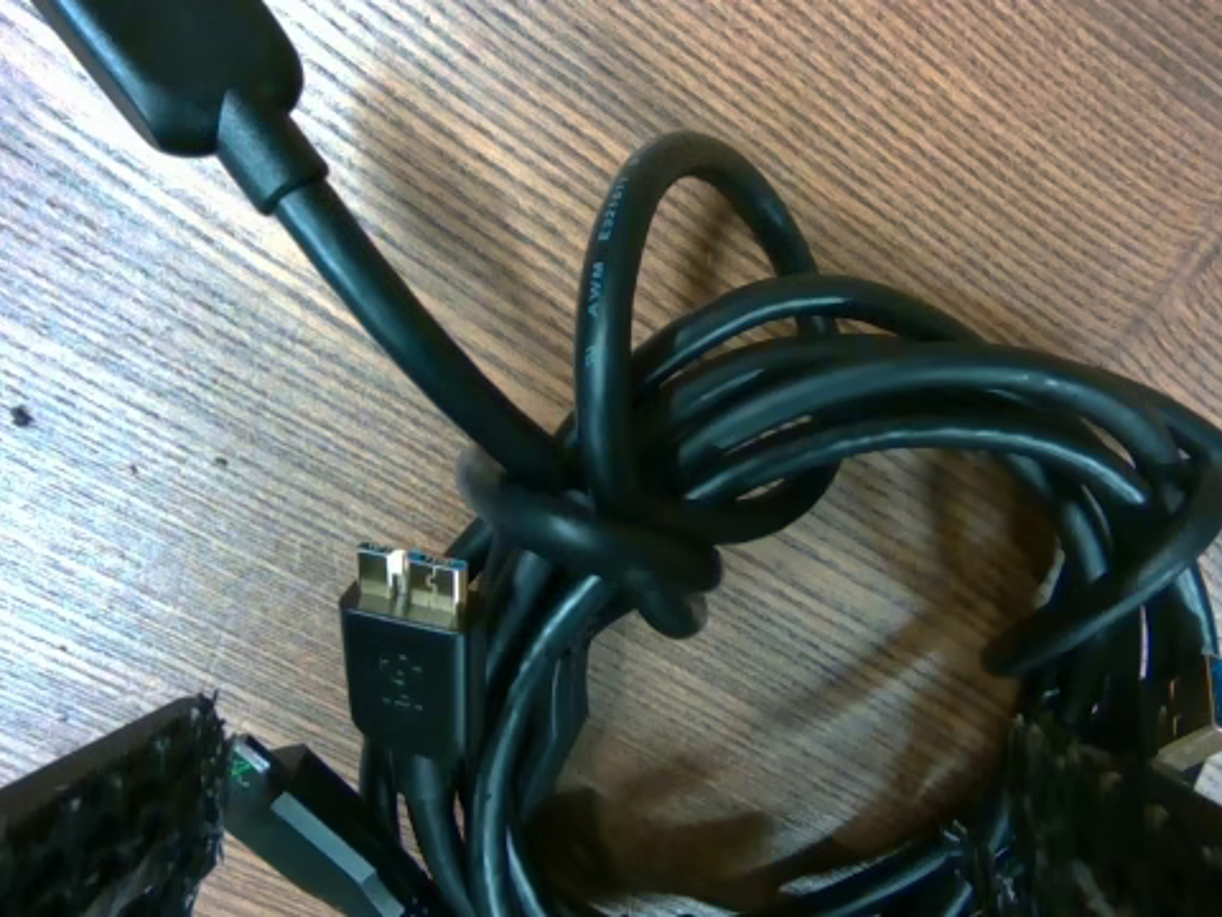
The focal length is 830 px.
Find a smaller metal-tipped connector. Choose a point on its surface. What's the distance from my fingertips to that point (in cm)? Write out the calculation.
Where the fingertips would meet: at (621, 753), depth ≈ 9.5 cm
Smaller metal-tipped connector: at (1202, 714), depth ≈ 11.0 cm
Ahead = object depth - fingertip depth = 11.0 - 9.5 = 1.5 cm
Right of the fingertips ≈ 7.8 cm
Down from the fingertips ≈ 0.0 cm
Total distance = √(ahead² + right² + down²) = √(1.5² + 7.8² + 0.0²) = 7.9 cm
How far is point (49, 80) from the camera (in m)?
0.115
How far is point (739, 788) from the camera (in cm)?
15.1
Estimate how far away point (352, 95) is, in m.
0.118
